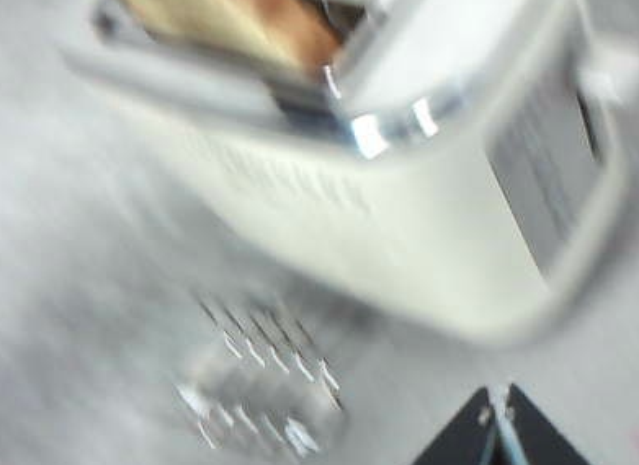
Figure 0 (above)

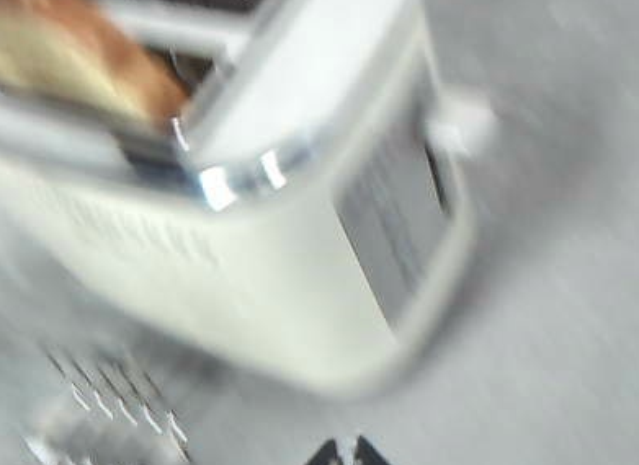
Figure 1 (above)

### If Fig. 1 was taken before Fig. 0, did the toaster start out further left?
Yes

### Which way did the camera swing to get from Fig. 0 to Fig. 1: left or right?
Right

